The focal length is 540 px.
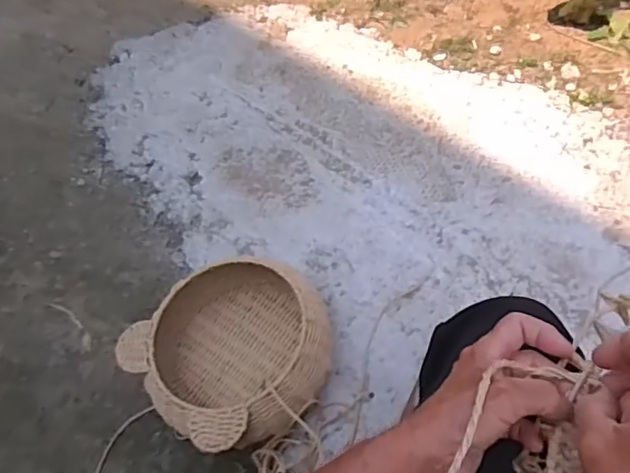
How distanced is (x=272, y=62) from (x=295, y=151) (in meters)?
0.370

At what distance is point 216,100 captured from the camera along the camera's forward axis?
1.435m

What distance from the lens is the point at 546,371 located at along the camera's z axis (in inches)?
14.72

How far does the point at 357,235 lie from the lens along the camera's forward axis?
1.124 meters

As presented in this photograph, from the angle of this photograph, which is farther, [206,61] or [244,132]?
[206,61]

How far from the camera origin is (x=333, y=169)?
1.252m

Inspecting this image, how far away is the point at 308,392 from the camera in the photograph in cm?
84.0

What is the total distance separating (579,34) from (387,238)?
948mm

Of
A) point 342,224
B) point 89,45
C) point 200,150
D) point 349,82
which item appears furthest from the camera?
point 89,45

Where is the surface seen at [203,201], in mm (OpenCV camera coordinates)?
(-250, -81, 1223)

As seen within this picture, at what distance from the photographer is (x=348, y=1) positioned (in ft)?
5.743

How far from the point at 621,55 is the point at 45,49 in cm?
163.9

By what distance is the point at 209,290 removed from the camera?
1.016m

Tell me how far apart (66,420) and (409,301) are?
0.617 metres

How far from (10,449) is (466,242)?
0.891 meters

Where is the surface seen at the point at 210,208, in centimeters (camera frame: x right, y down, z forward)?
(-23.1, -6.4, 120.8)

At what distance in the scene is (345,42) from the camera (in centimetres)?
158.4

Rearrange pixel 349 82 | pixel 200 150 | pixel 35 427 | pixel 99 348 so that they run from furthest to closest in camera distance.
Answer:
pixel 349 82 > pixel 200 150 > pixel 99 348 > pixel 35 427

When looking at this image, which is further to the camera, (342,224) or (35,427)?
(342,224)

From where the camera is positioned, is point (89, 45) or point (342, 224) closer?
point (342, 224)

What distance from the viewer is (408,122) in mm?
1349

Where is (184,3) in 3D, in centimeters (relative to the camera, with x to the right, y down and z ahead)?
(-43.5, -78.0, 177.2)

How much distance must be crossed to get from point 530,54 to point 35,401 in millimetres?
1467
